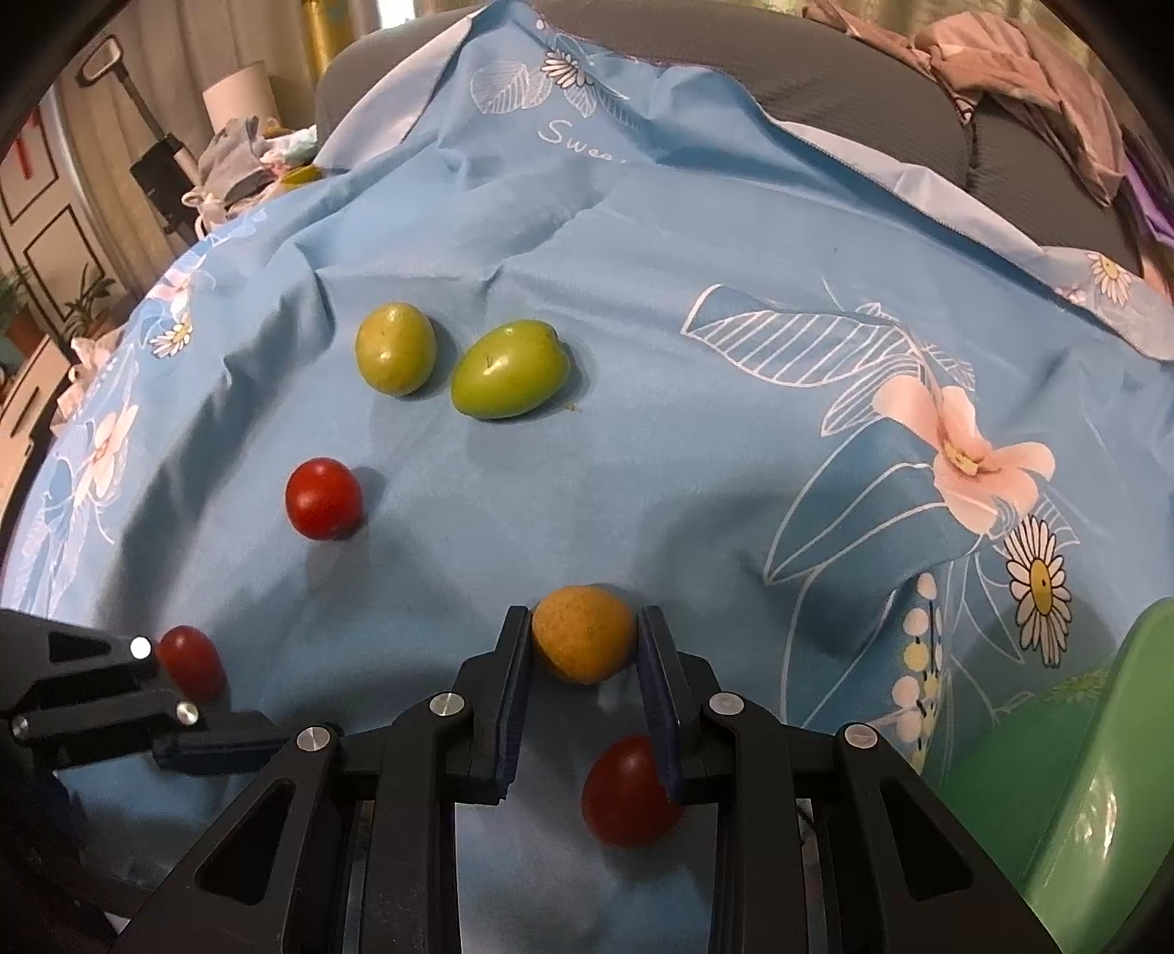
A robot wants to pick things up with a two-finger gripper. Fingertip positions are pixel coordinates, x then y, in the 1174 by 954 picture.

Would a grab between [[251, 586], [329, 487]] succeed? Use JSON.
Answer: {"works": false, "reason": "finger_hits_object"}

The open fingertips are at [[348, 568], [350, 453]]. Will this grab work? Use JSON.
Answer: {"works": true}

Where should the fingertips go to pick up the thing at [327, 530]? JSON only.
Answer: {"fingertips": [[290, 561], [379, 461]]}

